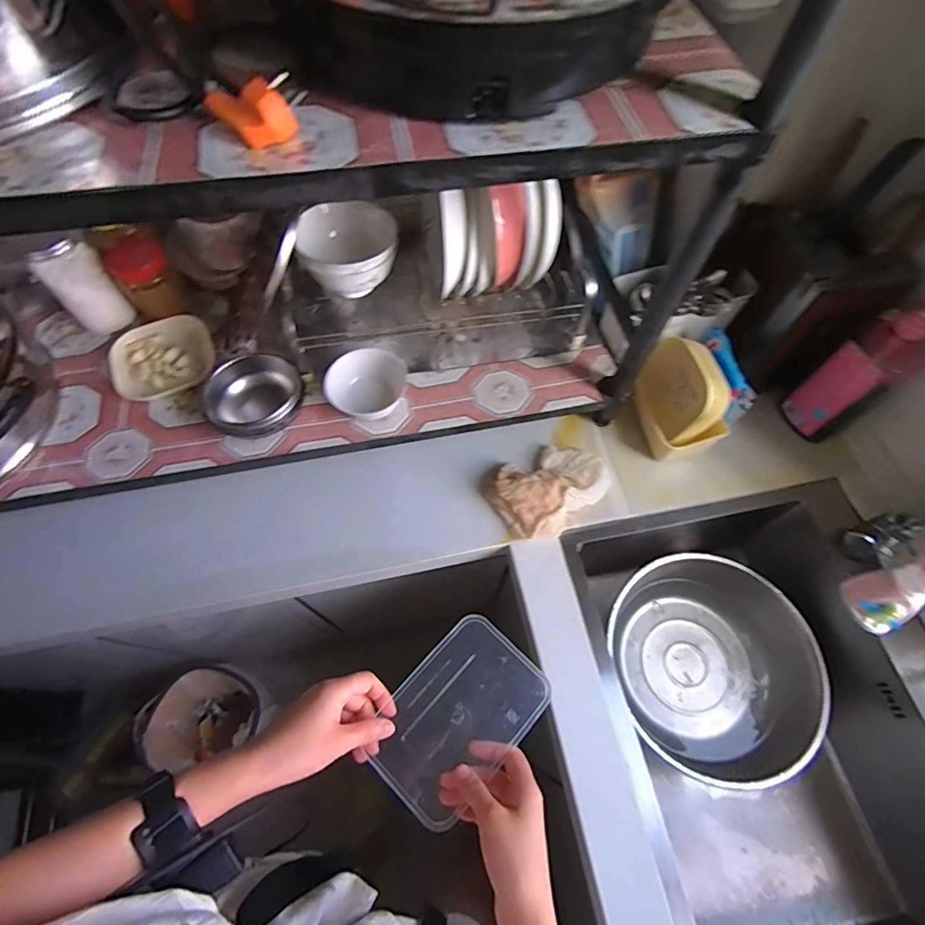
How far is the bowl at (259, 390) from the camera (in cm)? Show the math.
Opposite edges: (201, 395), (303, 395)
True size ≈ 13.8 cm
Size in the image = 303 - 201 = 102 px
Focal length ≈ 490 px
Distance from the camera = focal length * true size / size in the image = 490 * 13.8 / 102 = 66.3 cm
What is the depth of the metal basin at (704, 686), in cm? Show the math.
Opposite edges: (721, 556), (721, 788)
True size ≈ 37.2 cm
Size in the image = 788 - 556 = 232 px
Distance from the camera = focal length * true size / size in the image = 490 * 37.2 / 232 = 78.6 cm
